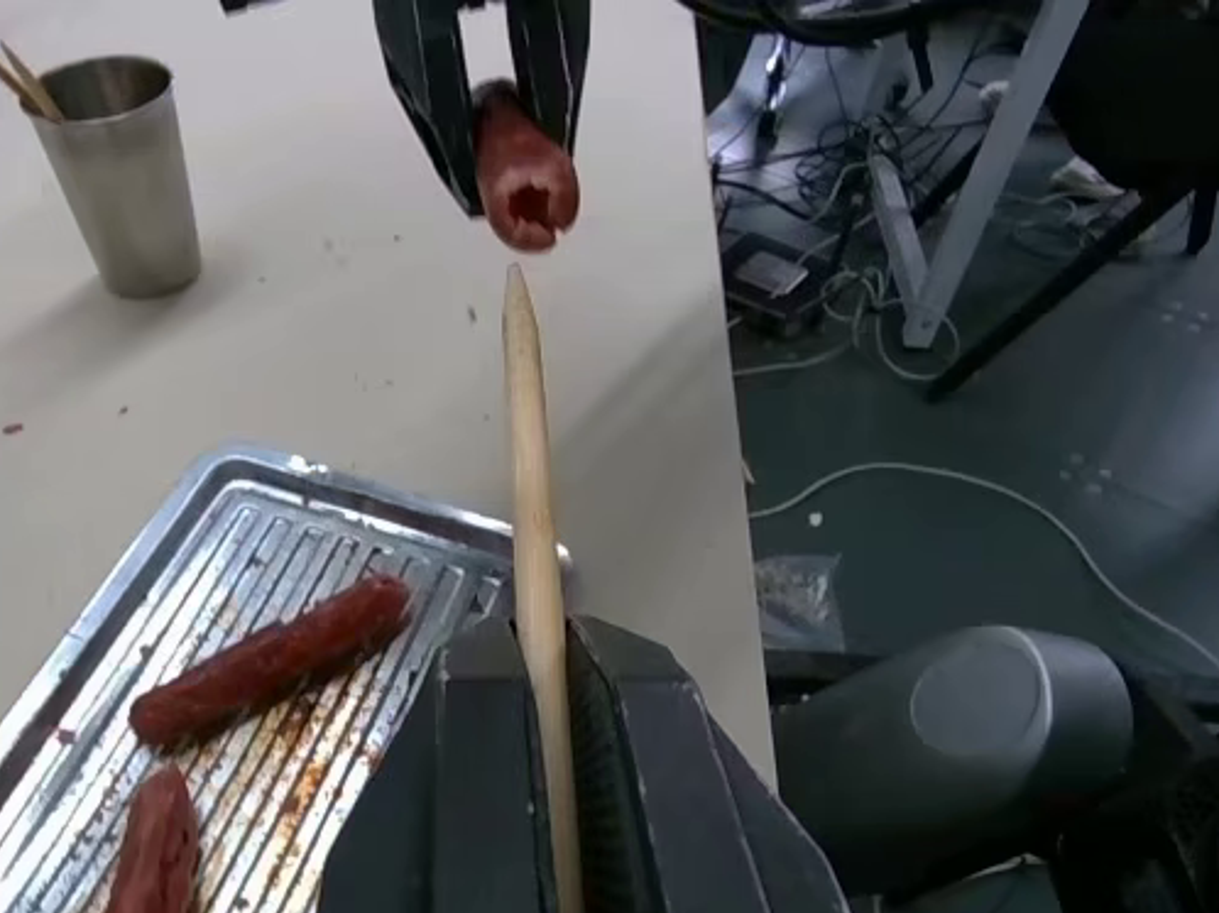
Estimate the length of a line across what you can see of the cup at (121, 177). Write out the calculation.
Physical size: about 5.0 cm
Opposite edges: (63, 189), (183, 166)
Apparent size = sqrt((183 - 63)^2 + (189 - 166)^2) = 122 px
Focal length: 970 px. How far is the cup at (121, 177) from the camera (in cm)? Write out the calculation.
Distance = focal length * physical size / apparent size = 970 * 5.0 / 122 = 39.8 cm
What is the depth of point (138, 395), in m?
0.405
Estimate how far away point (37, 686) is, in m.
0.285
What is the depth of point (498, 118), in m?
0.194
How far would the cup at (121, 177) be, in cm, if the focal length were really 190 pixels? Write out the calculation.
Distance = focal length * physical size / apparent size = 190 * 5.0 / 122 = 7.8 cm
